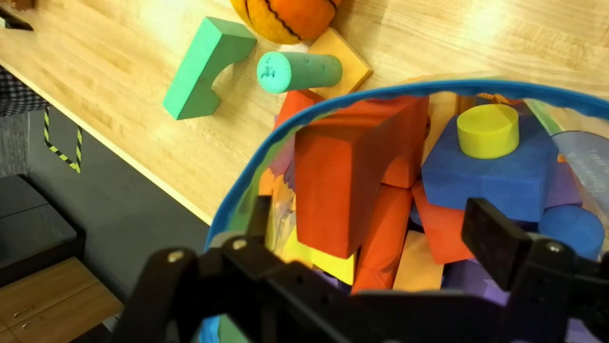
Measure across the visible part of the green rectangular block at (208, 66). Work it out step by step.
Actual size ≈ 15.6 cm
Edge pixels: (180, 118), (234, 22)
Apparent size = sqrt((234 - 180)^2 + (118 - 22)^2) = 110 px
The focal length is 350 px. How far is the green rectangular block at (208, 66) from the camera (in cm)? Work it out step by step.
Distance = focal length * actual size / apparent size = 350 * 15.6 / 110 = 49.6 cm
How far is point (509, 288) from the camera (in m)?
0.13
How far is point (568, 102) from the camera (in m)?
0.13
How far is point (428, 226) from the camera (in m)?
0.29
